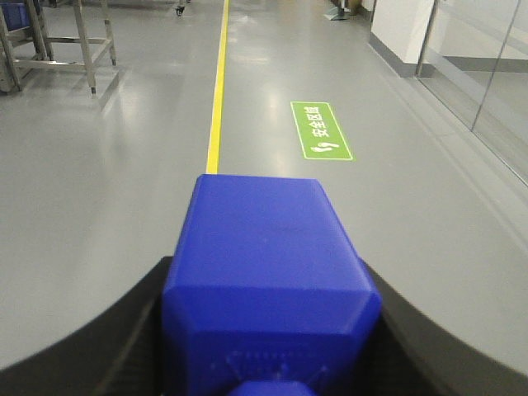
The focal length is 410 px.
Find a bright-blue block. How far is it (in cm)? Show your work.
Pixel: (272, 297)
Endpoints: (165, 285), (373, 285)
Size in the image = 373 - 165 = 208 px
Actual size ≈ 4.6 cm
Depth = focal length * actual size / size in the image = 410 * 4.6 / 208 = 9.1 cm
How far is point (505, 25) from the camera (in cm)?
229.5
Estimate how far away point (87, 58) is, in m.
2.594
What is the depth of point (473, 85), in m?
2.573
